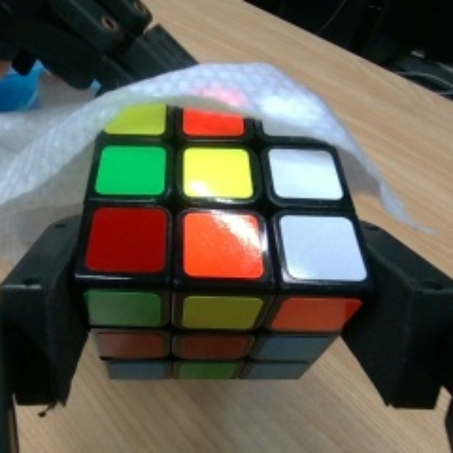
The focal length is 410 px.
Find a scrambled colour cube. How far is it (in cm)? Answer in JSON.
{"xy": [223, 234], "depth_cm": 6.9}
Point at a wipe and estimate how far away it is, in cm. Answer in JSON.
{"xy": [34, 161], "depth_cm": 10.0}
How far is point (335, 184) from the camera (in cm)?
7.9
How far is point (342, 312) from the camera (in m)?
0.070
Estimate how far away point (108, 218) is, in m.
0.070
